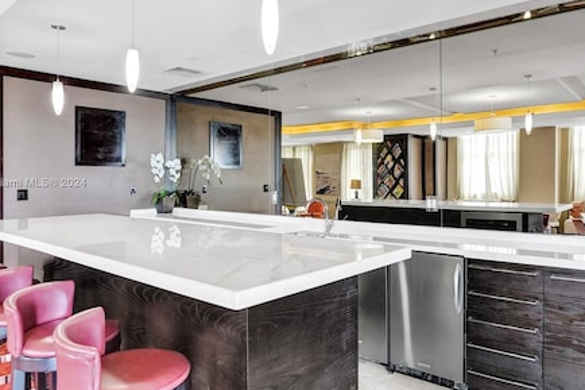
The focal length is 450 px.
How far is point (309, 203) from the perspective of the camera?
13.5 feet

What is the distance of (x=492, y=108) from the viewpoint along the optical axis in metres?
2.97

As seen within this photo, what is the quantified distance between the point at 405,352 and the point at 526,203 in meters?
1.26

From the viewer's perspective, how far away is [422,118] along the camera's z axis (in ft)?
10.9

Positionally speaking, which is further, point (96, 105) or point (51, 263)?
point (96, 105)

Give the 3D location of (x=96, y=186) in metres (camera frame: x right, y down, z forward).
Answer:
(-2.22, -0.10, 5.43)

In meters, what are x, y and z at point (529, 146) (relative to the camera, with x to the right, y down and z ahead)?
(1.55, -0.32, 2.74)

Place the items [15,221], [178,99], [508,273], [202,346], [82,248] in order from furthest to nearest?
[178,99] → [15,221] → [508,273] → [82,248] → [202,346]

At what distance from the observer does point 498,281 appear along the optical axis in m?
2.46

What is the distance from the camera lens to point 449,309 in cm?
265

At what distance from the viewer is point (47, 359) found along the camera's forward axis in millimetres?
1694

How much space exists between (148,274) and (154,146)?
455 cm

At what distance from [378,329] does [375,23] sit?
2.18 metres

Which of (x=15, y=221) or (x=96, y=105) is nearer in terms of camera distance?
(x=15, y=221)

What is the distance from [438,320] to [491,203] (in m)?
0.88

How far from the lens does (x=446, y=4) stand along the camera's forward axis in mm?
2727

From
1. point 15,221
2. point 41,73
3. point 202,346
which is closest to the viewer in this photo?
point 202,346

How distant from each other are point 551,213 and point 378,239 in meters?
1.21

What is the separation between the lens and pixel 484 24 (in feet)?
9.67

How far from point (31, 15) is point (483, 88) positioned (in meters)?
3.18

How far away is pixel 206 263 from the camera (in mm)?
1665

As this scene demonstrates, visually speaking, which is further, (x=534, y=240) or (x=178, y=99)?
(x=178, y=99)

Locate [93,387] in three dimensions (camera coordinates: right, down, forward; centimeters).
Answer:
(-52, 52, 128)
